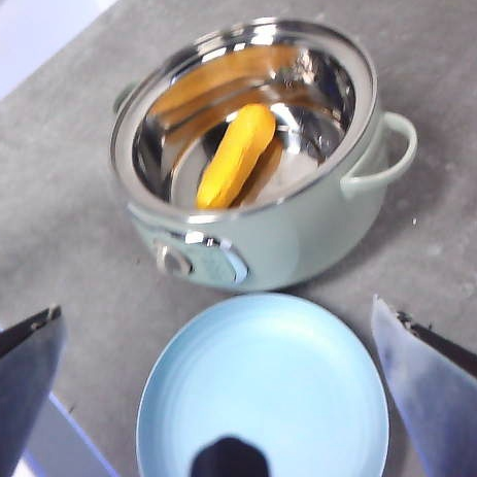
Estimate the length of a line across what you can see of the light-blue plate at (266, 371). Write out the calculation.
Physical span ≈ 19.7 cm
Edges: (146, 385), (381, 385)
Apparent span = 381 − 146 = 235 px
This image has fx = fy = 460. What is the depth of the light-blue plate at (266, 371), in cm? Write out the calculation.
Depth = focal length × physical span / apparent span = 460 × 19.7 / 235 = 38.6 cm
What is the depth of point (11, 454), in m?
0.10
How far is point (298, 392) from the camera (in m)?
0.38
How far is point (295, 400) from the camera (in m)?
0.38
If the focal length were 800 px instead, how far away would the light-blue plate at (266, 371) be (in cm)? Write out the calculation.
Depth = focal length × physical span / apparent span = 800 × 19.7 / 235 = 67.1 cm
